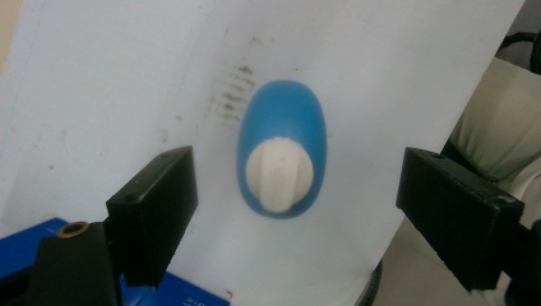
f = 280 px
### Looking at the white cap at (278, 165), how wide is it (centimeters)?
3.1 centimetres.

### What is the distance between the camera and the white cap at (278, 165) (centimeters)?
12.5 centimetres.

